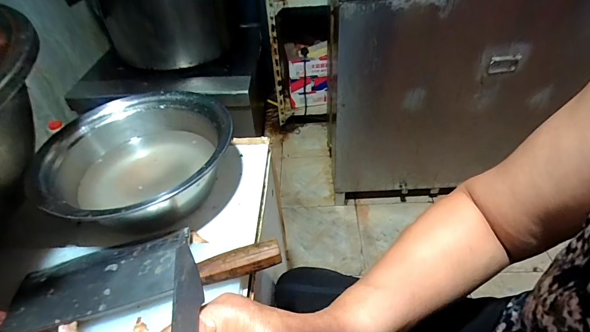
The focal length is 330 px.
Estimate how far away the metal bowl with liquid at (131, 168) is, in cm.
47.8
